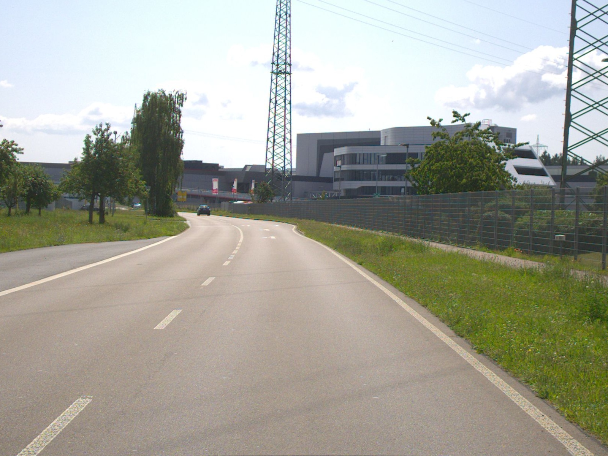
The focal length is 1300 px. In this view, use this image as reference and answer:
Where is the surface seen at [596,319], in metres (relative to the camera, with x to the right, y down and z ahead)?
(3.77, 1.17, 16.85)

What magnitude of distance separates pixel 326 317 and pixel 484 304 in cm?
269

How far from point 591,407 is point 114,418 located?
138 inches

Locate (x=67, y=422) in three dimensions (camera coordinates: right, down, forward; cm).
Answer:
(-165, 135, 910)

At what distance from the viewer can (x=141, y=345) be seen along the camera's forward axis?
1415cm

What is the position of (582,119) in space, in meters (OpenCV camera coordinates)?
(13.49, -5.21, 63.05)

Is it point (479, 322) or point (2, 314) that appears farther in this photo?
point (2, 314)

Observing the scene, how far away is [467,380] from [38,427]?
4.09m

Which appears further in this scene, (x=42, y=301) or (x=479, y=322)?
(x=42, y=301)

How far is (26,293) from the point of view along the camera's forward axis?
21801 mm

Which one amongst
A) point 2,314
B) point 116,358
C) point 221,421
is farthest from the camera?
point 2,314

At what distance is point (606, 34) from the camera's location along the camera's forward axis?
6291 centimetres

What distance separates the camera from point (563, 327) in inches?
620

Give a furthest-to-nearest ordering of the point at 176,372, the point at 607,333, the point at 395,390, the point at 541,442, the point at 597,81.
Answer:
the point at 597,81
the point at 607,333
the point at 176,372
the point at 395,390
the point at 541,442

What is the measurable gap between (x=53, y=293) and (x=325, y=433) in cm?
1391

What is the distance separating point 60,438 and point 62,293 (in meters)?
13.7

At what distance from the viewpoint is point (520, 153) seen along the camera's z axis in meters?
65.9

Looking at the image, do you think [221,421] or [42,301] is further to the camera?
[42,301]

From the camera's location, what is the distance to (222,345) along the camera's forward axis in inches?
561

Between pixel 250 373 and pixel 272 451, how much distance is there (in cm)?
372

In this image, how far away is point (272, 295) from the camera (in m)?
21.8

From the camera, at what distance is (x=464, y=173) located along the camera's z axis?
61043 millimetres

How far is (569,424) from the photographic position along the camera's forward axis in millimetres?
9237
